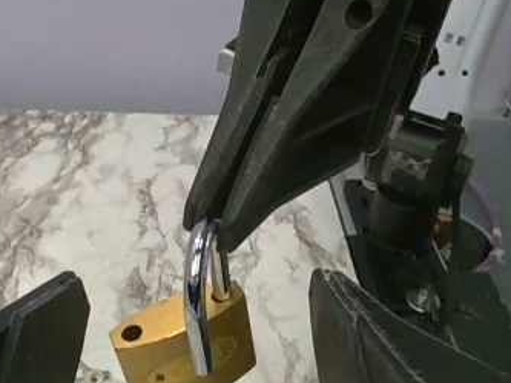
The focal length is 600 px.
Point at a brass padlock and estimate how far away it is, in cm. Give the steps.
Pixel: (183, 350)
Opposite edges: (114, 346), (243, 296)
Span in pixels = √((243 - 114)² + (346 - 296)²) = 138 px
Physical span ≈ 4.5 cm
Depth = focal length × physical span / span in pixels = 600 × 4.5 / 138 = 19.6 cm
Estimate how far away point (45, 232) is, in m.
0.594
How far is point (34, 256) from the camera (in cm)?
56.5
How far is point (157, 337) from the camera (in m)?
0.192
